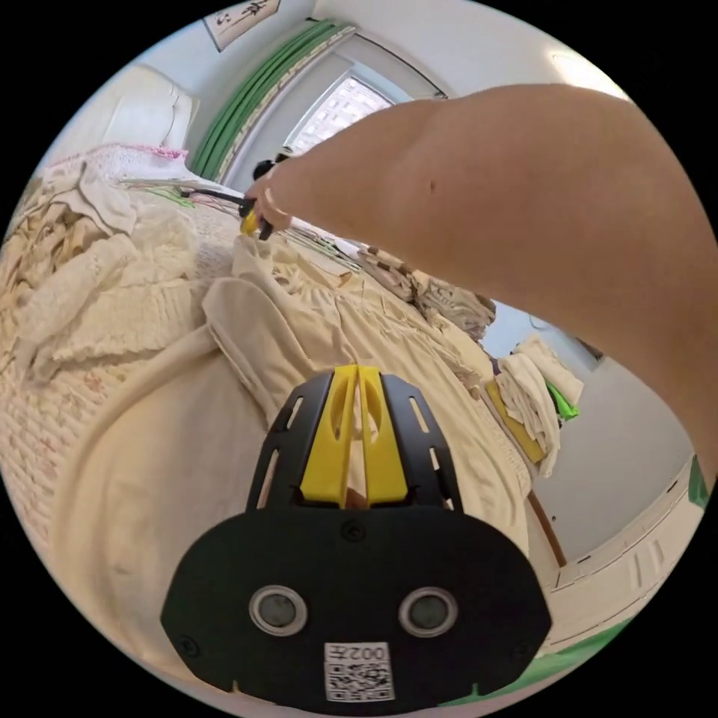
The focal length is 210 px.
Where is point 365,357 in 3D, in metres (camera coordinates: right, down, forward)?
(0.004, -0.015, 0.324)

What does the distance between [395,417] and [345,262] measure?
0.91m

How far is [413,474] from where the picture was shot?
6.5cm

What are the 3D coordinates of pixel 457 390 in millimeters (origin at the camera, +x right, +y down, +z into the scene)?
(205, 50, 430)

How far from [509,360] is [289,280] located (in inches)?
25.54

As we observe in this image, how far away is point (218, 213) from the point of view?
515mm

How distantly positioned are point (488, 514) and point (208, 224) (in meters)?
0.88

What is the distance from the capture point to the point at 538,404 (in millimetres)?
467

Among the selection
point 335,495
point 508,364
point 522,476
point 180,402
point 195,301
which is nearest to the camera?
point 335,495

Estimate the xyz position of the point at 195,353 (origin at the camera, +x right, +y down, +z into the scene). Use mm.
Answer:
(-136, -11, 139)

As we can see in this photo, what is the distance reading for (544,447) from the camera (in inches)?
17.19

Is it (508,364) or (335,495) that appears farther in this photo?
(508,364)

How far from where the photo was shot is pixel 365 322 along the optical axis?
39.1 cm

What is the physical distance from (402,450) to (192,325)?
214 millimetres

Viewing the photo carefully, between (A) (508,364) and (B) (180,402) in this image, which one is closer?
(B) (180,402)

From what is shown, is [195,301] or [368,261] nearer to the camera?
[195,301]

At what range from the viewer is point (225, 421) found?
13.2cm

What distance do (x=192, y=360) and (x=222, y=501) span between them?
0.353ft

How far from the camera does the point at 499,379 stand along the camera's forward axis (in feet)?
1.93

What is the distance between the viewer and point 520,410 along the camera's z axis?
1.674 feet

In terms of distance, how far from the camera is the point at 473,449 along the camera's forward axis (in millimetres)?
296

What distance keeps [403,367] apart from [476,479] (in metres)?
0.21

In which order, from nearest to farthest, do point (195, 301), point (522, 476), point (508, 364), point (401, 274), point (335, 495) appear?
point (335, 495), point (195, 301), point (522, 476), point (508, 364), point (401, 274)
